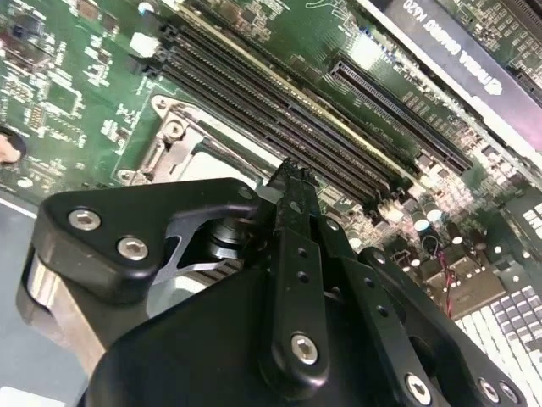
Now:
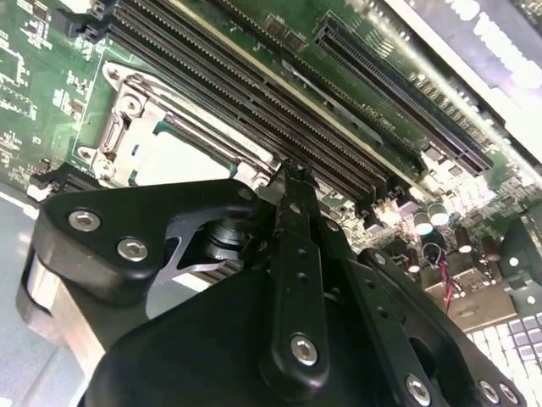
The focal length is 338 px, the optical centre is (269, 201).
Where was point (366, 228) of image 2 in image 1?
[374, 226]
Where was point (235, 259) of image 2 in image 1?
on the gripper
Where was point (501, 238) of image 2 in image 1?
[485, 231]
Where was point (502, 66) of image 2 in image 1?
[478, 81]
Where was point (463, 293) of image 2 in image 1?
[459, 282]
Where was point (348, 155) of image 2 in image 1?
[355, 164]
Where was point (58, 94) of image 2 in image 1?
[107, 124]
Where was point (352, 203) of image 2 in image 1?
[360, 207]
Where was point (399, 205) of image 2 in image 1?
[401, 203]
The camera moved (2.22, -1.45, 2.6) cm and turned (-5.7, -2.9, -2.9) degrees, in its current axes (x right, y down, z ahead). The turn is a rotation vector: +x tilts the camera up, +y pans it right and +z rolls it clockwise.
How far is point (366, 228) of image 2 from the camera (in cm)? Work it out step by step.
In image 1: (374, 226)
Lens distortion: small
With the camera's turn undone = (374, 226) rotated by (5.7, 2.9, 2.9) degrees = (392, 198)
Parallax in y = 198 - 228 = -30 px
Pixels from centre = 198 - 201 = -3 px
Depth = (focal length · move down - pixels from centre · move ahead) / parallax = (338 · (-1.45) - (-3) · 2.6) / (-30) = (-490.1 - (-7.8)) / (-30) = -482.3 / (-30) = 16.1 cm
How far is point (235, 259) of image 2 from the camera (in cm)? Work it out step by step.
In image 1: it moves with the camera, so can't triangulate
Estimated depth ≈ 11.3 cm
